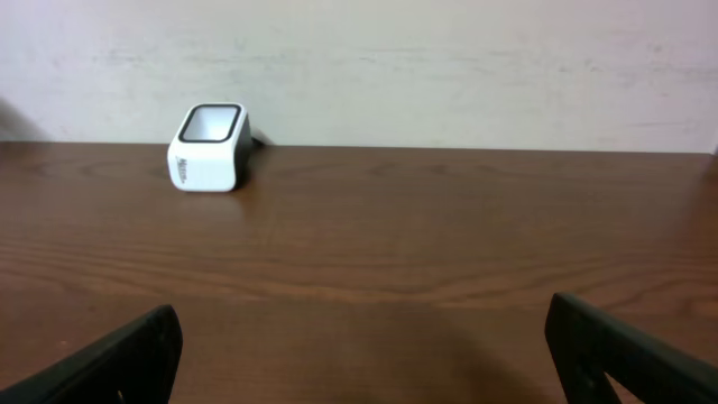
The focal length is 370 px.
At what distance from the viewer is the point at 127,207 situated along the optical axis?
0.450 m

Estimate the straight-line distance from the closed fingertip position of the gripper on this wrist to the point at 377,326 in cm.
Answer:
21.2

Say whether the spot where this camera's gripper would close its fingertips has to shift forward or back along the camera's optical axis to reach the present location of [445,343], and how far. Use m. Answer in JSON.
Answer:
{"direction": "forward", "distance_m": 0.185}

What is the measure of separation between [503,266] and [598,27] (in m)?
0.385

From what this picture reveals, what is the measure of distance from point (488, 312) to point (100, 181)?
527mm

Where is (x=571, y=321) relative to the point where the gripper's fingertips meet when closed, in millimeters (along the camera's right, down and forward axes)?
(50, -7, -11)

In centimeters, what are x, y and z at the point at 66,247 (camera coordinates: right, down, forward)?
(-30.8, 5.0, 38.4)

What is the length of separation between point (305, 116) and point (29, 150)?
0.467 m

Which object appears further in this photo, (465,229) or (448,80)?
(448,80)

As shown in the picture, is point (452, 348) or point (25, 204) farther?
point (25, 204)

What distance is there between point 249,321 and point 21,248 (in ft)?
0.930

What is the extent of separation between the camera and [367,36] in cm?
51.7

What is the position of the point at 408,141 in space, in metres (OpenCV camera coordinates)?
(0.087, -0.096, 0.597)

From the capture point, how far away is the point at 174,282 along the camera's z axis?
33.9 cm

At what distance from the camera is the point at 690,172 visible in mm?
522

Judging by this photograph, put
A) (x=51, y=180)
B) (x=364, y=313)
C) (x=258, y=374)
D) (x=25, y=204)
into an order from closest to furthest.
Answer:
(x=258, y=374), (x=364, y=313), (x=25, y=204), (x=51, y=180)

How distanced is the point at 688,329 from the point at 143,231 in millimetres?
524

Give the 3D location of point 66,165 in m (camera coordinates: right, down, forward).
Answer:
(-0.444, -0.054, 0.554)

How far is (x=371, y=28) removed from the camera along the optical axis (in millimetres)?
511

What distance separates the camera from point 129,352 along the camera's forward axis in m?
0.074

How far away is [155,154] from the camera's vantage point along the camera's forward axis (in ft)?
1.916

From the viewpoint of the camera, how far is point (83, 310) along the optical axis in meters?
0.311

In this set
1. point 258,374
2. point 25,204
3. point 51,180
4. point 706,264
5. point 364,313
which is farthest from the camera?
point 51,180

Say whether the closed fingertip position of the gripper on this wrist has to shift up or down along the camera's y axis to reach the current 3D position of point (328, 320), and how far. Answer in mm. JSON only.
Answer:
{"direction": "down", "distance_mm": 64}

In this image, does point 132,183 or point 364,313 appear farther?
point 132,183

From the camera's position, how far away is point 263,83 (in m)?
0.561

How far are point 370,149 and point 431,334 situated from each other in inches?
14.14
